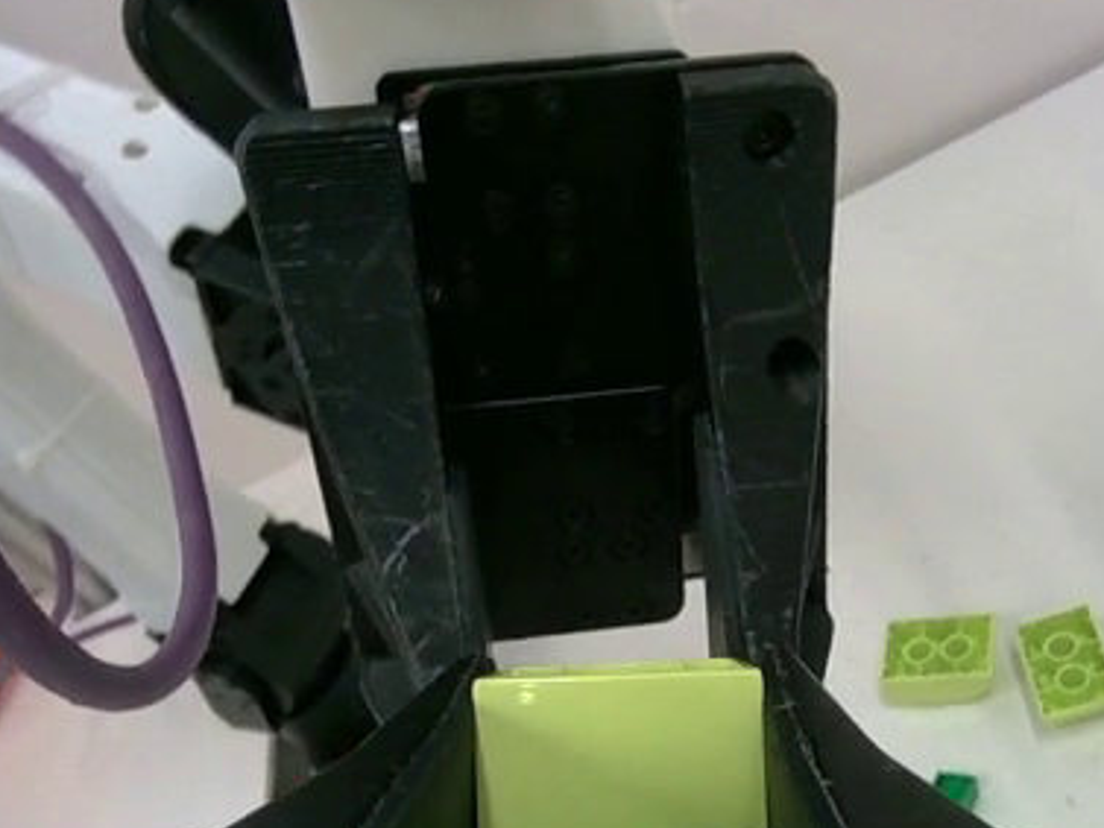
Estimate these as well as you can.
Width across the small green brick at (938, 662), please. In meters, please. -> About 0.045 meters
